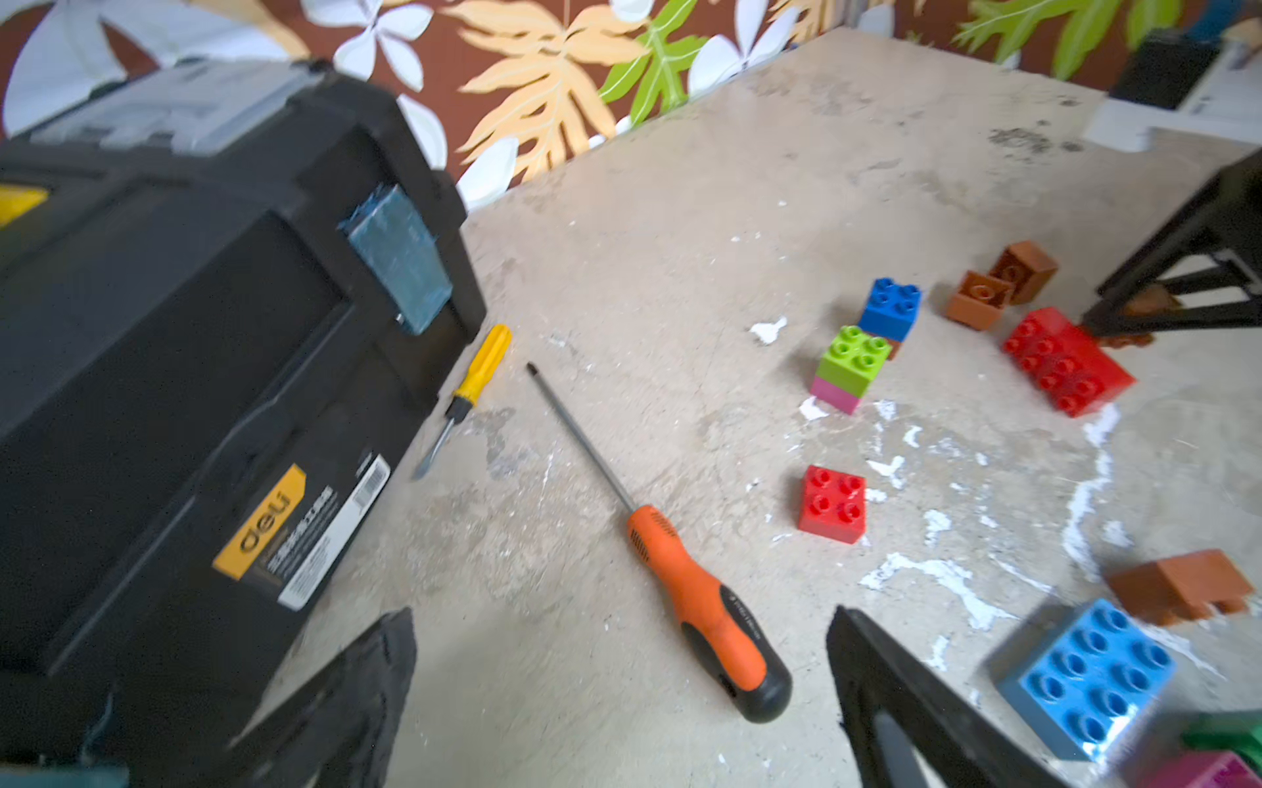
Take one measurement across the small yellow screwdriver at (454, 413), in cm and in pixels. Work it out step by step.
Physical size ≈ 12.5 cm
Endpoints: (417, 478), (506, 327)
Apparent size = √((506 − 417)² + (478 − 327)²) = 175 px
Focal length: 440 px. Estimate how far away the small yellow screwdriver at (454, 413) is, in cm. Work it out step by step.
Distance from the camera = focal length × physical size ÷ apparent size = 440 × 12.5 ÷ 175 = 31.4 cm
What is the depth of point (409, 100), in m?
0.43
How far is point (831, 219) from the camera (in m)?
0.42
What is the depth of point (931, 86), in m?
0.56
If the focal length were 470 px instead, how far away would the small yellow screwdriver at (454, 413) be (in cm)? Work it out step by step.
Distance from the camera = focal length × physical size ÷ apparent size = 470 × 12.5 ÷ 175 = 33.6 cm
